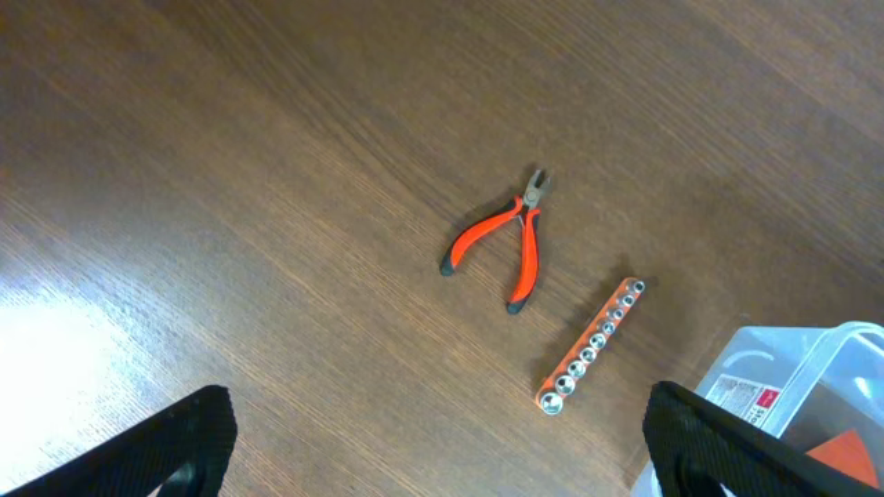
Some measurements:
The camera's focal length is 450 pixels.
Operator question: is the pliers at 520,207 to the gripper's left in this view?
No

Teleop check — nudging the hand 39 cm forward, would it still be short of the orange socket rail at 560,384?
No

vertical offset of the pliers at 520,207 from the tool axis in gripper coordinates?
5.0 cm down

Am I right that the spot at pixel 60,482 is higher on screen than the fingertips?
No

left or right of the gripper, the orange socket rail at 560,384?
Right

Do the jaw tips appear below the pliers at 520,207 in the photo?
Yes

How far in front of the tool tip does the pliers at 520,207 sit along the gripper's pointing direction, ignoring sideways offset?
25.3 cm

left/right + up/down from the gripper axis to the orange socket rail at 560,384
8.5 cm right, 16.1 cm down

